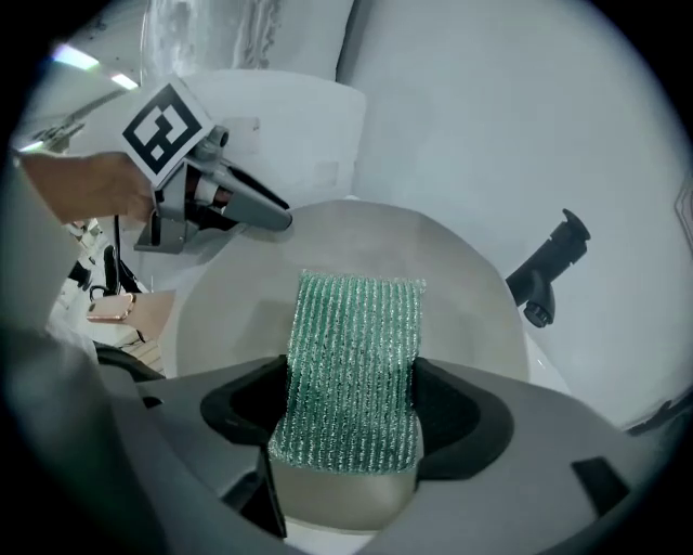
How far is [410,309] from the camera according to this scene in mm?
93

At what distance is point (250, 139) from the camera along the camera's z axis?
174 mm

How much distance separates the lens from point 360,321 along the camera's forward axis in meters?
0.089

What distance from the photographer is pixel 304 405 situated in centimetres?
7.0

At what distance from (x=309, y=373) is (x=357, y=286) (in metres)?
0.055

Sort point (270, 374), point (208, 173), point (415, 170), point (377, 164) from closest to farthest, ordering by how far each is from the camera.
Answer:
point (270, 374)
point (208, 173)
point (415, 170)
point (377, 164)

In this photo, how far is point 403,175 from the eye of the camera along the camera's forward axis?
11.45 inches

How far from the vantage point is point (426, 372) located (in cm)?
6.5

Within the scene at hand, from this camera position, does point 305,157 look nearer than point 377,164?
Yes

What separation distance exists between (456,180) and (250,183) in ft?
1.037

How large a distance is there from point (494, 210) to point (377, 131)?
0.922 feet

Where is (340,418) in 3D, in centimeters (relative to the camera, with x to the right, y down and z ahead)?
(-0.4, 7.2, 6.7)

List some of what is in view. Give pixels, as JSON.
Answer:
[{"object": "green mesh scrubber", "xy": [355, 347]}]

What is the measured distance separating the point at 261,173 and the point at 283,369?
28.4 cm

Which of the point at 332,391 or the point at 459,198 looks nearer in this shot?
the point at 332,391

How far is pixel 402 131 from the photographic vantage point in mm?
249

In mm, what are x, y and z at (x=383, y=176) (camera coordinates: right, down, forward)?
(79, -221, 322)

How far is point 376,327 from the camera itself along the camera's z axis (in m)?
0.088
